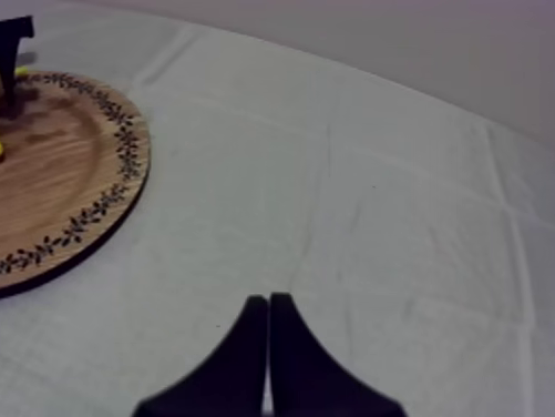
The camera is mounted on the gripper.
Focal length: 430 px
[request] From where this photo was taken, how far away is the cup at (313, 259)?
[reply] I don't see the cup anywhere in the frame.
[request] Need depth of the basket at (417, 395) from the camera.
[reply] I don't see the basket anywhere in the frame.
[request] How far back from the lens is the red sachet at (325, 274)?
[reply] I can't tell, because I don't see any red sachet.
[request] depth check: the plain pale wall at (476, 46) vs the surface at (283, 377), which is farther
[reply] the plain pale wall at (476, 46)
